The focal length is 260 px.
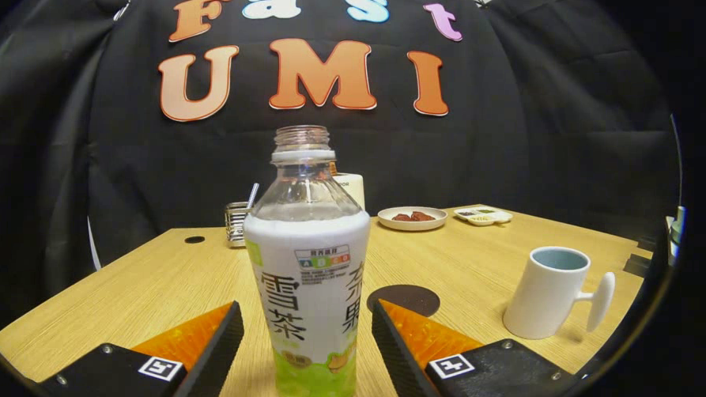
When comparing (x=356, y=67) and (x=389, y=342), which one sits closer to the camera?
(x=389, y=342)

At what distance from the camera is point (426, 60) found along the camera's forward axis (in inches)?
33.21

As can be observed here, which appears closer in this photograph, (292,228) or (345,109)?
(292,228)

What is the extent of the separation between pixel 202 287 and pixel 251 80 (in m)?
0.67

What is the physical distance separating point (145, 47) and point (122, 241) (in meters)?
0.80

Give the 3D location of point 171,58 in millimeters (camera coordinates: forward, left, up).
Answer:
(576, 571, 544)

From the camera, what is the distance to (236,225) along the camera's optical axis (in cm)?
50.3

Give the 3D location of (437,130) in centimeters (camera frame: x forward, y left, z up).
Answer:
(87.5, -31.2, 27.5)

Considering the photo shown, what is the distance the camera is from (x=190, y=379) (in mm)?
56

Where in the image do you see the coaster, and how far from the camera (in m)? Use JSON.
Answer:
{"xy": [403, 298], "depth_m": 0.299}

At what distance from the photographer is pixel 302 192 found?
0.367 feet

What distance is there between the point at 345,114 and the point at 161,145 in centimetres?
58.4

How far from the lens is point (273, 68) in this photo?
2.225 feet

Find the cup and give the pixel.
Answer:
[547, 293]

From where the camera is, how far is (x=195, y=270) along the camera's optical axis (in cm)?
36.1

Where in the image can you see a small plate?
[412, 218]

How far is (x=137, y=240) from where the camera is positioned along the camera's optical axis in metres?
0.61

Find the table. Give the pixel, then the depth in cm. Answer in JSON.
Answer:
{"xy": [160, 293], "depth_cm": 26.8}

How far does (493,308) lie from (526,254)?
0.750ft

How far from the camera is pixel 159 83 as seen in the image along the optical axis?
1.899 feet
